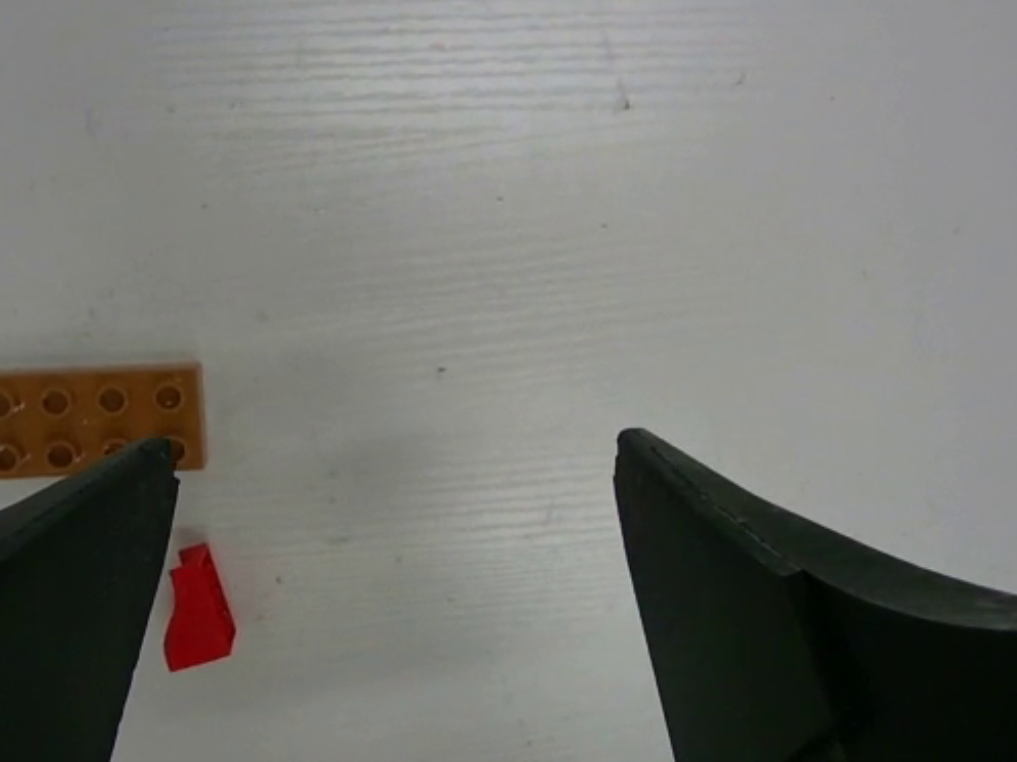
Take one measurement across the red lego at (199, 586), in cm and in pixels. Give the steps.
Real size ≈ 3.6 cm
Edge pixels: (199, 545), (199, 664)
Size in pixels = 664 - 545 = 119 px
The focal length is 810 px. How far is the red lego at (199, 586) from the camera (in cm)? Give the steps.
Depth = focal length · real size / size in pixels = 810 · 3.6 / 119 = 24.5 cm
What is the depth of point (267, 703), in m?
0.27
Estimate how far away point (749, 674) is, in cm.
8.8
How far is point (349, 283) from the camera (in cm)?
24.7
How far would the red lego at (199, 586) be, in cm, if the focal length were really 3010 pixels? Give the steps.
Depth = focal length · real size / size in pixels = 3010 · 3.6 / 119 = 91.1 cm
